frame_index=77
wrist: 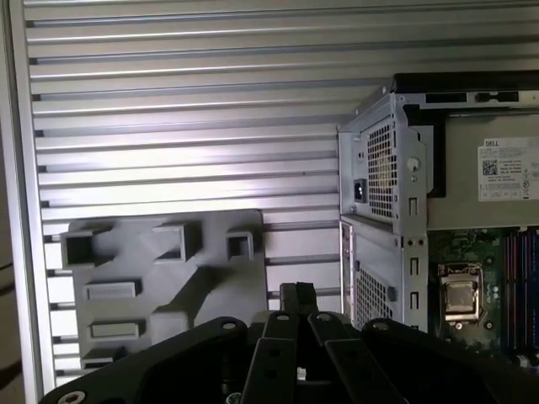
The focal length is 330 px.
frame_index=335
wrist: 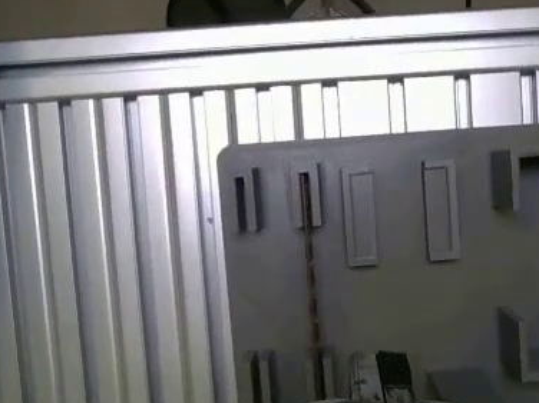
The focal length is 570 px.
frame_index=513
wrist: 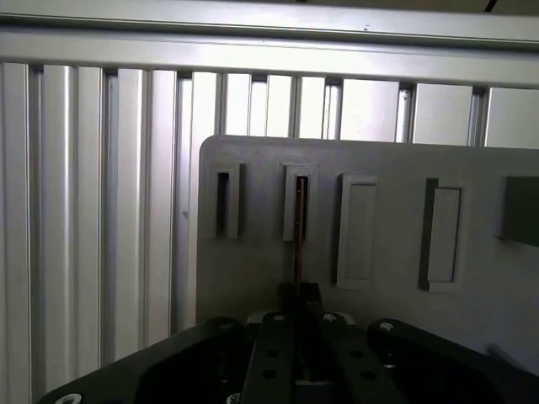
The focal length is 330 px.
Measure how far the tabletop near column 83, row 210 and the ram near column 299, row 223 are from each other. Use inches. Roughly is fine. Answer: Around 5 inches.
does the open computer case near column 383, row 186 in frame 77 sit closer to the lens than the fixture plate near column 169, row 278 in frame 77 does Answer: yes
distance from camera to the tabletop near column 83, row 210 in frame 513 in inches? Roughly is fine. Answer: That's 7 inches.
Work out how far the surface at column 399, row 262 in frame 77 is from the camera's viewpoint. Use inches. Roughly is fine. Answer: Maybe 8 inches.
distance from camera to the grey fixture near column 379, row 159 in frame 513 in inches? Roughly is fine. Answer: The depth is 7 inches.
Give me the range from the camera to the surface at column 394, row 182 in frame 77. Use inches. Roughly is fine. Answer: Depth: 8 inches.
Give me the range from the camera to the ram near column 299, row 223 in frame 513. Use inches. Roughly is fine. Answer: Estimated at 6 inches.
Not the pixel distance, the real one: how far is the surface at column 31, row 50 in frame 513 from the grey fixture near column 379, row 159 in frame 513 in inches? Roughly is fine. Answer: I get 8 inches.
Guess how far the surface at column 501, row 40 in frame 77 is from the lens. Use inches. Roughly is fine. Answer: 14 inches, roughly.
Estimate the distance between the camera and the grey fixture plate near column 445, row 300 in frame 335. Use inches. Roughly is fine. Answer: Looks like 13 inches.
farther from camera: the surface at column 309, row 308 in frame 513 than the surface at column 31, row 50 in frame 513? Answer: no
